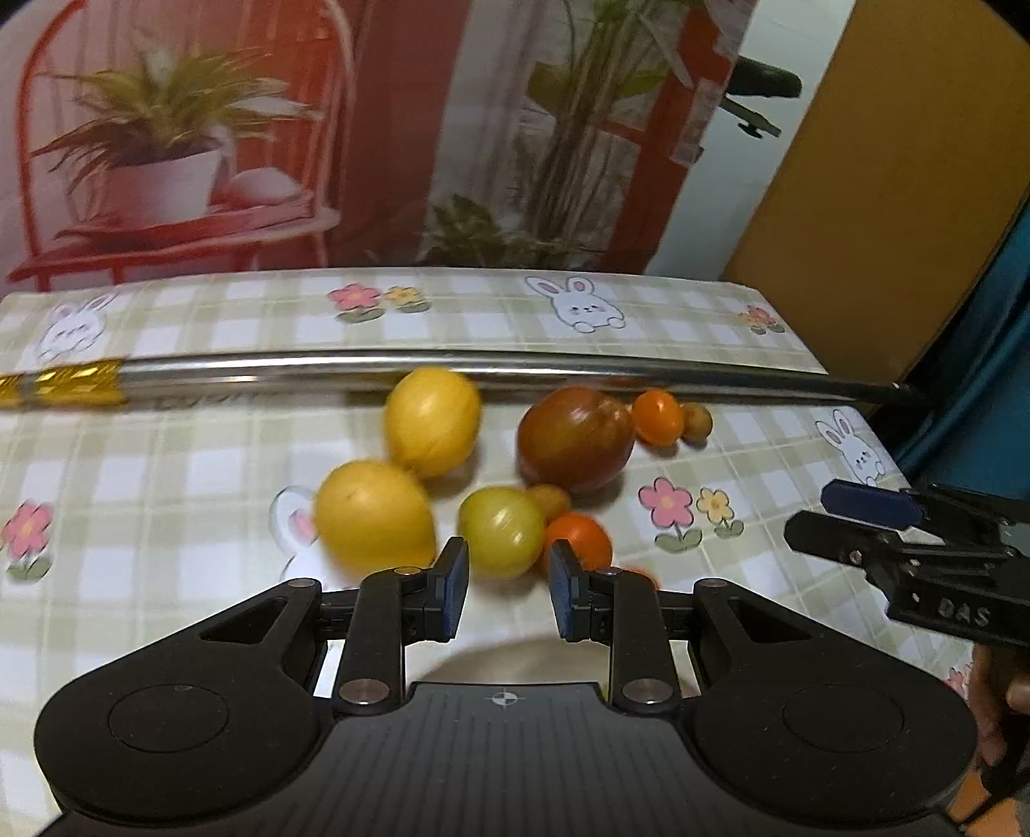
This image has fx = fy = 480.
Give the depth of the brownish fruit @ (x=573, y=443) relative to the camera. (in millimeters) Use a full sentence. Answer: From the viewpoint of this photo, the brownish fruit @ (x=573, y=443) is 260 mm away.
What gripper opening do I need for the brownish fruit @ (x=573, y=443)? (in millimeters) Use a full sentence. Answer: The brownish fruit @ (x=573, y=443) is approximately 66 mm in width.
